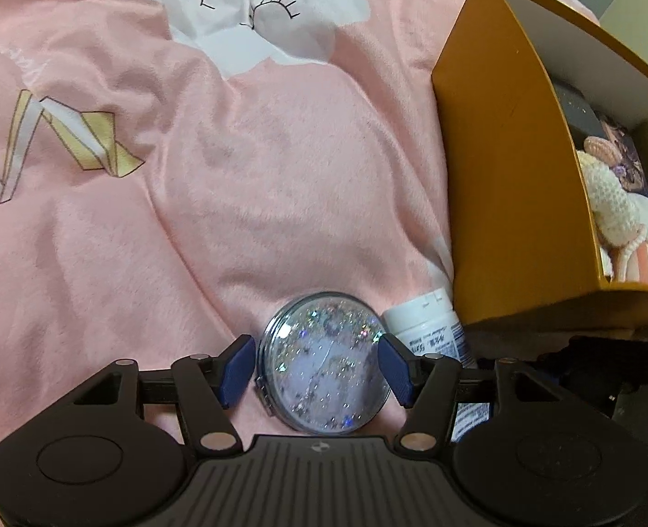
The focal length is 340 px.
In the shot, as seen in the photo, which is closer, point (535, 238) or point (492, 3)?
point (535, 238)

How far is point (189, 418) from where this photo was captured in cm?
6.8

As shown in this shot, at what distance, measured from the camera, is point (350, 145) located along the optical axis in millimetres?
185

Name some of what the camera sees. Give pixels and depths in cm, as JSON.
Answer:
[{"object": "pink bedspread", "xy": [181, 230], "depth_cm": 15.7}, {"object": "orange box", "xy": [501, 184], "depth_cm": 15.3}, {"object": "round glitter compact", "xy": [323, 381], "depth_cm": 15.3}]

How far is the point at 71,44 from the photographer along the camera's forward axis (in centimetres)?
13.0

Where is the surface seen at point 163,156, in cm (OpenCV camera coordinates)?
(-8.7, -5.8, 16.5)

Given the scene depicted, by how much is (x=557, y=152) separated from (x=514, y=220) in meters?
0.040

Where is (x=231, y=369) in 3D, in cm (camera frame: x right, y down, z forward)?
(-3.1, 3.6, 10.9)

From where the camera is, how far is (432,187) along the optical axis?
0.660 ft

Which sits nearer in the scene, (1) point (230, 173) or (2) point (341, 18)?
(1) point (230, 173)

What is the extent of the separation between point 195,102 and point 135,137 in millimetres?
40

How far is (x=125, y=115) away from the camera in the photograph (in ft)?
0.498

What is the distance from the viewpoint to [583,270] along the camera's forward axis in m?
0.095

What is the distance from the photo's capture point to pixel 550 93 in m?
0.111

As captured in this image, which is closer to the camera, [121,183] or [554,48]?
[121,183]

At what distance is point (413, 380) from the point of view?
10.2 centimetres

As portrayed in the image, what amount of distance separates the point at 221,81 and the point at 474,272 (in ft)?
0.626

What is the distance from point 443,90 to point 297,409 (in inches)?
9.29
